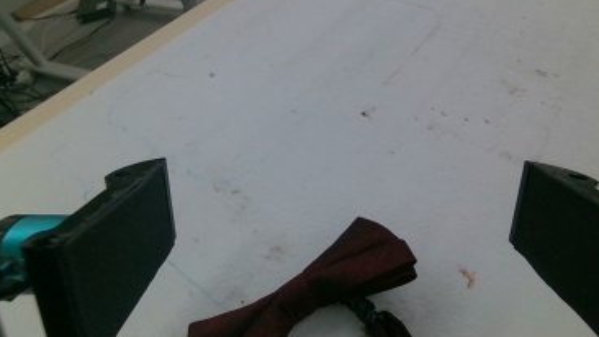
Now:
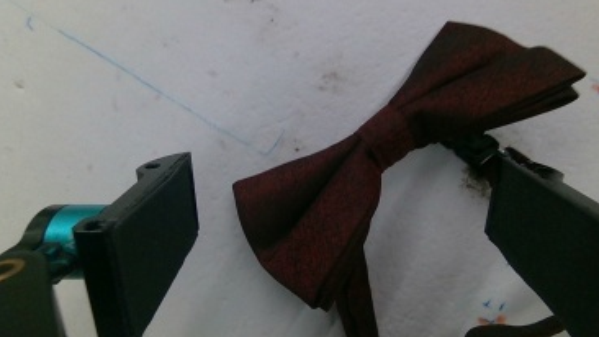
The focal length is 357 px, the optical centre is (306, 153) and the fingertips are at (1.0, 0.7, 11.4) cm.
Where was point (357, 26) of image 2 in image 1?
[299, 215]
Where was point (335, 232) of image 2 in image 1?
out of view
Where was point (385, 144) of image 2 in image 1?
[293, 301]
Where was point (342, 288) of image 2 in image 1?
out of view
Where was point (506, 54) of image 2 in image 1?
[386, 243]
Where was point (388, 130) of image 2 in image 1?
[296, 290]
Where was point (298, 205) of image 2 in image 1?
out of view
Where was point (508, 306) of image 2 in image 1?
out of view
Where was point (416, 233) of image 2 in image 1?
out of view
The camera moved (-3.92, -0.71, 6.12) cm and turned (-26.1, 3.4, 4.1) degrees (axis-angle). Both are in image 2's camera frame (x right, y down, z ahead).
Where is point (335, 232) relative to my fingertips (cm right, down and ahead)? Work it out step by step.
Same point in image 1: out of view, so can't triangulate
Depth ≈ 9.4 cm
Right of the camera = (x - centre x) * depth / focal length = (335 - 306) * 9.4 / 357 = 0.8 cm
Down from the camera = (y - centre y) * depth / focal length = (232 - 153) * 9.4 / 357 = 2.1 cm
Offset = (right, down, depth) - fingertips = (0.8, 2.1, 9.4) - (1.0, 0.7, 11.4) = (-0.2, 1.4, -2.0) cm
If I closed now, would that point be between the fingertips? yes
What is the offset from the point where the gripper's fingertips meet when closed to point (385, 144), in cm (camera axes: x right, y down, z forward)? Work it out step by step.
Same point in image 1: (293, 301)
Lens distortion: small
With the camera's turn undone = (293, 301) rotated by (26.1, -3.4, -4.1) degrees = (277, 132)
Shift in x = 277 - 385 = -108 px
Pixels from centre = 277 - 306 = -29 px
Depth = (focal length * move right - pixels from centre * move ahead) / shift = (357 * (-3.92) - (-29) * 6.12) / (-108) = (-1399.44 - (-177.48)) / (-108) = -1221.96 / (-108) = 11.3 cm
Right of the camera = (x - centre x) * depth / focal length = (385 - 306) * 11.3 / 357 = 2.5 cm
Down from the camera = (y - centre y) * depth / focal length = (144 - 153) * 11.3 / 357 = -0.3 cm
Offset = (right, down, depth) - fingertips = (2.5, -0.3, 11.3) - (1.0, 0.7, 11.4) = (1.5, -1.0, -0.1) cm
If I closed now, would that point be between the fingertips? yes
